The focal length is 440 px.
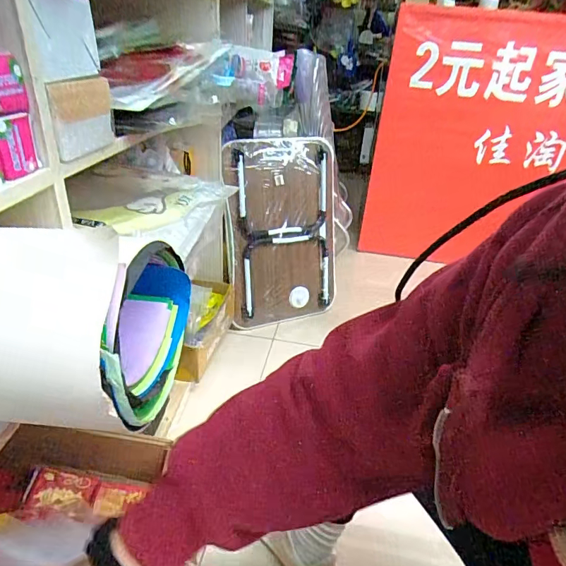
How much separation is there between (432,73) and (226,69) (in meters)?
1.03

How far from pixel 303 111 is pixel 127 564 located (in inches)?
55.01

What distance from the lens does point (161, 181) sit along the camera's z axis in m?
0.82

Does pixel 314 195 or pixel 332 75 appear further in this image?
pixel 332 75

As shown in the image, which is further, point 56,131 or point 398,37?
point 398,37

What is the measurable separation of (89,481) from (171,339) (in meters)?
0.32

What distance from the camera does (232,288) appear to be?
4.637ft

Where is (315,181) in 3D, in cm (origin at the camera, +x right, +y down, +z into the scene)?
(10.7, -34.0, 145.6)

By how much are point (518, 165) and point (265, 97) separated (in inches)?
46.62

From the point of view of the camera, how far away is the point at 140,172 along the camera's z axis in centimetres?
85.5

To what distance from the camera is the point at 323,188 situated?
4.923 feet

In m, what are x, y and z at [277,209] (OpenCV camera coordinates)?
(-0.020, -0.242, 1.446)

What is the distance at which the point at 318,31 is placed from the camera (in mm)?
2102

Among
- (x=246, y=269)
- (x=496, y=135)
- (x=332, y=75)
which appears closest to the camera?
(x=246, y=269)

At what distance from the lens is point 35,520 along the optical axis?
20.67 inches

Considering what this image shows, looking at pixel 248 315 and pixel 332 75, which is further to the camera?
pixel 332 75

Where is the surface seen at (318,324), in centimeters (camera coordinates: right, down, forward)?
(13.2, 15.3, 161.4)

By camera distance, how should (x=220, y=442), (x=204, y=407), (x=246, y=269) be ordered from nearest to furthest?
(x=220, y=442)
(x=204, y=407)
(x=246, y=269)

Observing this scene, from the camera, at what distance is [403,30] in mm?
1436

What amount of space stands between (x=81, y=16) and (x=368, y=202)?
5.400ft

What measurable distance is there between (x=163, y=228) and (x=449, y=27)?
4.699 ft

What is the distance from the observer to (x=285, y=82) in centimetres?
114.8

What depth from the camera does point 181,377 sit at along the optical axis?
1155mm
